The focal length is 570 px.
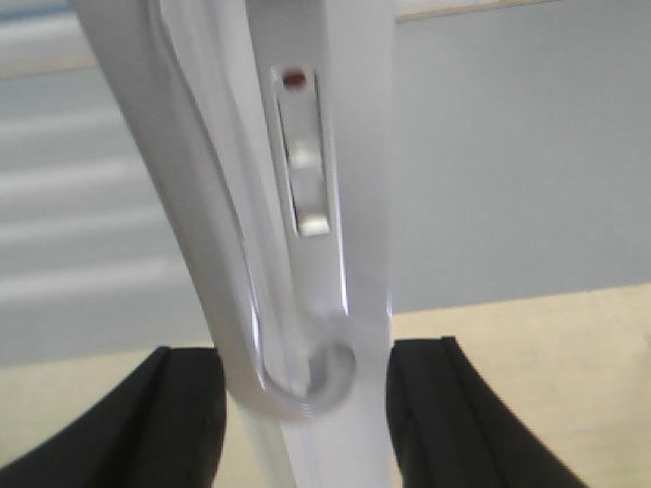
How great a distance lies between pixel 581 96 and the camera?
1.877 m

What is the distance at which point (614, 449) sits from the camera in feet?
3.499

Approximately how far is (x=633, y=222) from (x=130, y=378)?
1586mm

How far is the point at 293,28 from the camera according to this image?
128mm

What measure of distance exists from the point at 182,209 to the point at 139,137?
21 millimetres

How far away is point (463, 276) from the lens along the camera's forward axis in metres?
1.405

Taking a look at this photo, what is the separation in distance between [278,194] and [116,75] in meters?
0.054

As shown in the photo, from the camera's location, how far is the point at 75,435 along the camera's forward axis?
85mm

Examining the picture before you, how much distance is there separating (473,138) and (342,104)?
173.7 centimetres

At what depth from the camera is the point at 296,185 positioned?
0.156 meters

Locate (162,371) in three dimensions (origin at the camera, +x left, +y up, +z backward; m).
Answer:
(0.030, -0.024, -0.105)

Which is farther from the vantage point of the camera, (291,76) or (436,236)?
(436,236)

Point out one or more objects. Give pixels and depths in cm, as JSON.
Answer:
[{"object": "handle", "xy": [197, 212], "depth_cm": 14.4}, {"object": "white stile", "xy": [353, 154], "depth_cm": 15.0}]

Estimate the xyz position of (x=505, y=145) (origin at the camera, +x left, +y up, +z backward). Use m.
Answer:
(-0.542, 0.299, -1.748)

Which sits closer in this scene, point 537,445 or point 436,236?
point 537,445

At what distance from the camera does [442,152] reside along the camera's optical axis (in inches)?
69.39

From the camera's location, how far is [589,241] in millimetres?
1440

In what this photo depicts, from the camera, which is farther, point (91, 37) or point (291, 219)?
point (291, 219)
